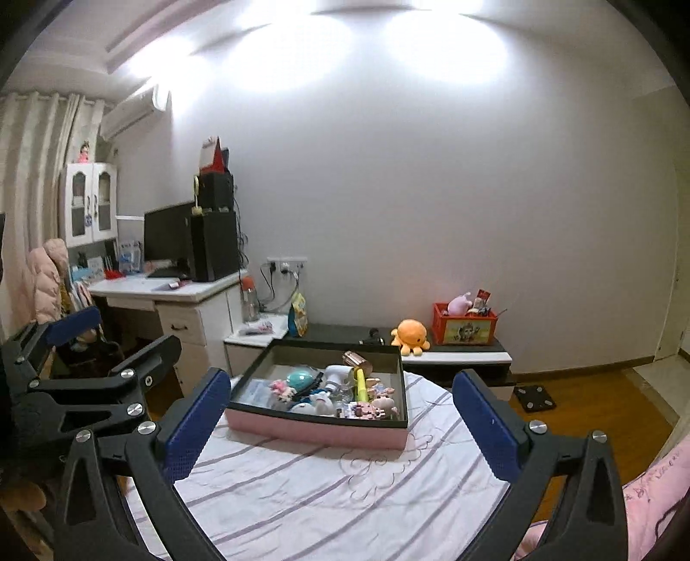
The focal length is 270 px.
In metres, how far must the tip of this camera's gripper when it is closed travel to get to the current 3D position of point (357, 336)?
1.30

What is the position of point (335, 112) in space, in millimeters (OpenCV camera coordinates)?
(-22, -1020, 1233)

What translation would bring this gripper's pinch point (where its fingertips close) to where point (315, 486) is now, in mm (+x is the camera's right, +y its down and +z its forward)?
(-32, 206, 146)

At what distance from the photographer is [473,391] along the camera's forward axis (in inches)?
3.77

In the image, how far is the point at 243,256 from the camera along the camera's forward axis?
1.55m

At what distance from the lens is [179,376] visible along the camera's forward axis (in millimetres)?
1244

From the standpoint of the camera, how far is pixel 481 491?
23.3cm

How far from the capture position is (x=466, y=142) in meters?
1.17

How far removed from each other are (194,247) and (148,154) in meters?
1.18

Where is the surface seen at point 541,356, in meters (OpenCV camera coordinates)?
(1.385, 0.413, 1.403)

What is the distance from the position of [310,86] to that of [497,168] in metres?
1.18

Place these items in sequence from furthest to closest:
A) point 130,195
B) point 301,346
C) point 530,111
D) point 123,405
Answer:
point 130,195, point 530,111, point 301,346, point 123,405

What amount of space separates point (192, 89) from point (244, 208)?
111.8cm

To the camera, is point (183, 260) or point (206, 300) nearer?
point (206, 300)

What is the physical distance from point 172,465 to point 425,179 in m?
1.47

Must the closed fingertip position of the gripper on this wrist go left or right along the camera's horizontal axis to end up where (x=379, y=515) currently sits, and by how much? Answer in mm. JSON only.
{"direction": "right", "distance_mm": 45}

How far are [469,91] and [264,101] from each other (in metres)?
1.23

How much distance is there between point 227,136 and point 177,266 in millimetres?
910

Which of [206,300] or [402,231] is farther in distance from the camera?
[402,231]

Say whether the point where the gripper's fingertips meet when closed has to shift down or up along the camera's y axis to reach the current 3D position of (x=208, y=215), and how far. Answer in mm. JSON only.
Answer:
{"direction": "up", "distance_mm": 441}

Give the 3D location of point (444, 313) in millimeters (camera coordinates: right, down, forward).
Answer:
(559, 92, 1345)

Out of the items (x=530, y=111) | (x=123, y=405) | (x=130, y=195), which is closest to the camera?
(x=123, y=405)

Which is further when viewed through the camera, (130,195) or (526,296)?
(130,195)

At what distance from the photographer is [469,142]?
116.1cm

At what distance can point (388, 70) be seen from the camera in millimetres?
1103

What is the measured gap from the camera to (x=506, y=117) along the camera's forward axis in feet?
3.48

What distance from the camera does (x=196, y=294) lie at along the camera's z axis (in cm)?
108.0
